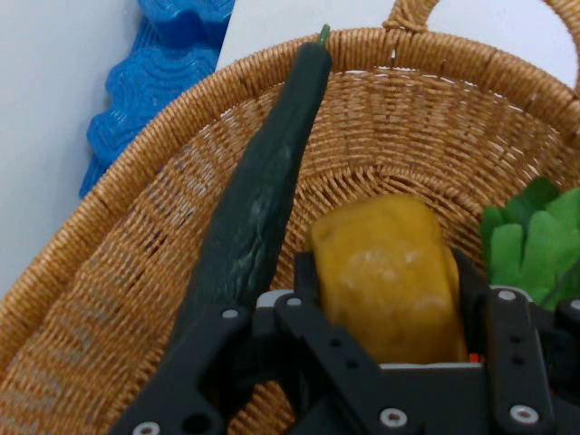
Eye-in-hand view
What's the distance to the surface at (93, 85) from the camera position, in inches? Digits only.
Answer: 20.3
depth of the surface at (443, 92)
(in inches) Digits only.
Answer: 11.5
What's the depth of the yellow pepper in this frame, in inches? Digits only.
Answer: 6.5
Can you see the dark cucumber?
Answer: Yes.
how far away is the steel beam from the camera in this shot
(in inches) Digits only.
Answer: No steel beam in this image.
